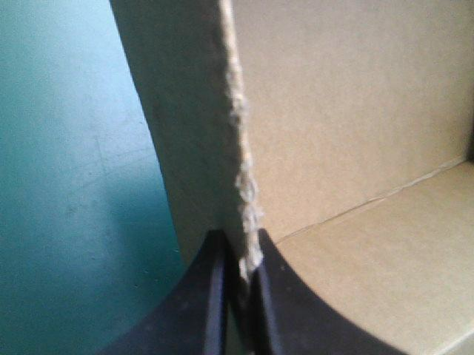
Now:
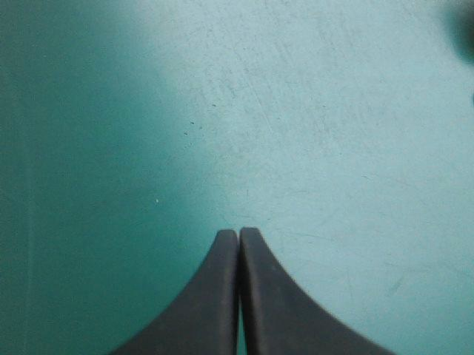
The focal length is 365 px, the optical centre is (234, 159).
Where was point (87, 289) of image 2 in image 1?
out of view
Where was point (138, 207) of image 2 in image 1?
out of view
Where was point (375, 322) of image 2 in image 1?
out of view
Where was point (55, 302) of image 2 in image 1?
out of view
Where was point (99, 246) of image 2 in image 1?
out of view
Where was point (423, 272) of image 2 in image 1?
out of view
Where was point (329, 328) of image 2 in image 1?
on the gripper
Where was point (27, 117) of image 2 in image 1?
out of view
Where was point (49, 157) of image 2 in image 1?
out of view
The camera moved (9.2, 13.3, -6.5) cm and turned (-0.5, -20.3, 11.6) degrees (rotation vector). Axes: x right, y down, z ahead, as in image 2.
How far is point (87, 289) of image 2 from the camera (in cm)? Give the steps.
Same point in image 1: out of view, so can't triangulate
Depth ≈ 33.9 cm
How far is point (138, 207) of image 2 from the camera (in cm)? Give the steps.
Same point in image 1: out of view, so can't triangulate
Depth ≈ 36.0 cm
